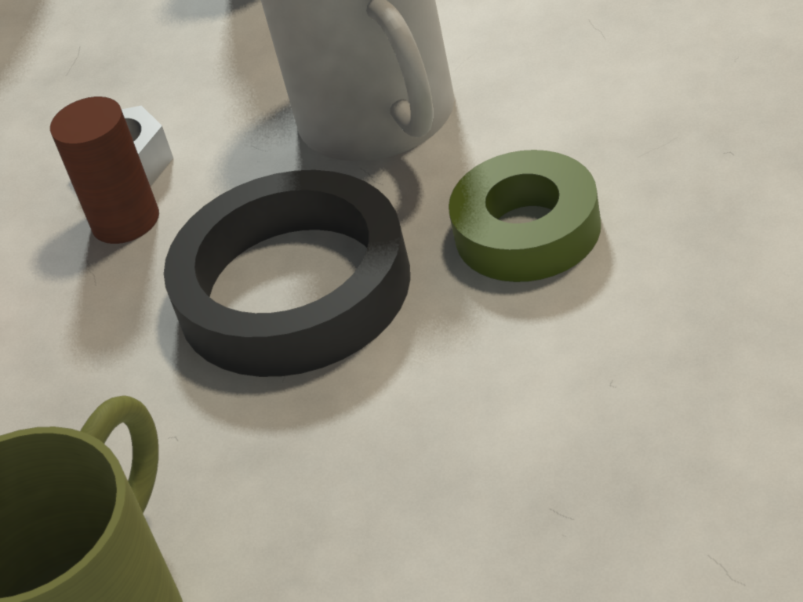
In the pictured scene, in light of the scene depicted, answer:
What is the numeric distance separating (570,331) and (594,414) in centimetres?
4.6

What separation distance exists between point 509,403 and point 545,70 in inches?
8.43

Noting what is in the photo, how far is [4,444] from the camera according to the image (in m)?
0.584

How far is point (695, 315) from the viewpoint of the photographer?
2.197 feet

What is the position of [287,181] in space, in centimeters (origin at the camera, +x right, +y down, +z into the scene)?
(-5.1, -5.3, 73.9)

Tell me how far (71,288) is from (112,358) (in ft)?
0.178

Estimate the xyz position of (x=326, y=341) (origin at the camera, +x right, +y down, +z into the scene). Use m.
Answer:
(-0.031, 0.016, 0.678)

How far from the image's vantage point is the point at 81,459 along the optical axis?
588 millimetres

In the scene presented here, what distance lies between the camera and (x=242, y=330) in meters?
0.676

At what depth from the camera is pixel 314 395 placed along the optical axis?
67.6 centimetres

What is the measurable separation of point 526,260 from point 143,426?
177mm

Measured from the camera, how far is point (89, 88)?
861mm

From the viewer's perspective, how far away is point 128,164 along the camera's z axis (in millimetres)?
745

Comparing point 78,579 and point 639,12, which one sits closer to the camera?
point 78,579

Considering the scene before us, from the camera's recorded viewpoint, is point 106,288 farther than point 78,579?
Yes

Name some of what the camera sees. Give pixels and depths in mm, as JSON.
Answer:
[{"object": "cylinder", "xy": [105, 169], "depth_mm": 738}]

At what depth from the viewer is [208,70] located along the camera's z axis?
854mm

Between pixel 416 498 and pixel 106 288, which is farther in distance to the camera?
pixel 106 288
